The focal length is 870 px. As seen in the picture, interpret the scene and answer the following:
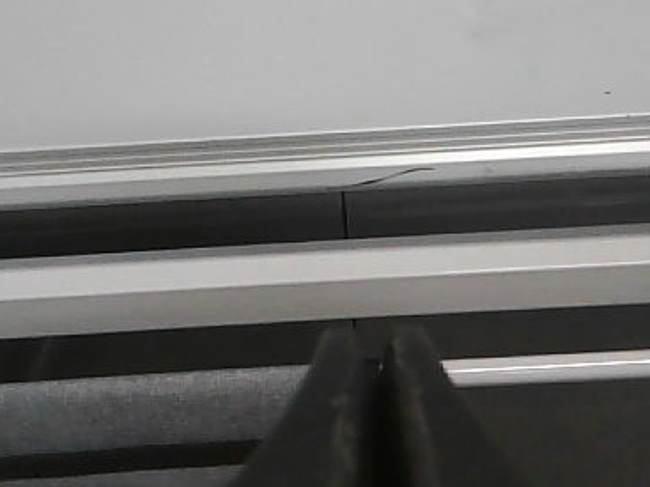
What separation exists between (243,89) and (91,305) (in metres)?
0.100

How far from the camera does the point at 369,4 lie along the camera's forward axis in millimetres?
227

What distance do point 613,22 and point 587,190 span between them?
6.0 cm

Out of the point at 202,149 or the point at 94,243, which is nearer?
the point at 202,149

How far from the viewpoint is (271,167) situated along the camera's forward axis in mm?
261

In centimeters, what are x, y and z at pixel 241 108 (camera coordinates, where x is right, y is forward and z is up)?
(-2.4, 25.0, 3.9)

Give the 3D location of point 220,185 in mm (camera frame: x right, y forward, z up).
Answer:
(-31, 264, 18)

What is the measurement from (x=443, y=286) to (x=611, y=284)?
5.6 centimetres

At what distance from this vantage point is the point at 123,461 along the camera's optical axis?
0.357 m

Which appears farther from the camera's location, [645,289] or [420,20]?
[645,289]

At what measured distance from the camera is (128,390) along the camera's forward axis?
0.337 metres

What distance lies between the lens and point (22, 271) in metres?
0.304

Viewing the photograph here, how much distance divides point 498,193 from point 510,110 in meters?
0.032

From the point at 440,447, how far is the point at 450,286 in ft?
0.690

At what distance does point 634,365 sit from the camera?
0.326 m

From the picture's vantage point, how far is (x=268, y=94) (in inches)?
9.71

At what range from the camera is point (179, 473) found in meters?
0.362

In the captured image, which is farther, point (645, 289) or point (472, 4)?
point (645, 289)

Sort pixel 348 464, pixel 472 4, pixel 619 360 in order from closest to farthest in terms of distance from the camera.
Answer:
1. pixel 348 464
2. pixel 472 4
3. pixel 619 360

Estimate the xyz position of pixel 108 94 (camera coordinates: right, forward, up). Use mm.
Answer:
(-61, 248, 42)

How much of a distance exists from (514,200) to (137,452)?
0.589 ft

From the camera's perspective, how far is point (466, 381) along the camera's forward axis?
13.13 inches

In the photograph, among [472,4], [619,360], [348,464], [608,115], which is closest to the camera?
[348,464]
